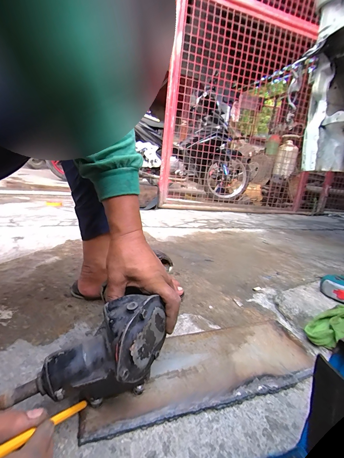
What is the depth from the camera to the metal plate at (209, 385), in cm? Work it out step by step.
Edges: (79, 416), (310, 354)
Physical size across the line of sight ≈ 38.5 cm
Size in pixels = sqrt((310 - 79)^2 + (416 - 354)^2) = 239 px
Focal length ≈ 240 px
Distance from the camera = focal length * physical size / size in pixels = 240 * 38.5 / 239 = 38.7 cm
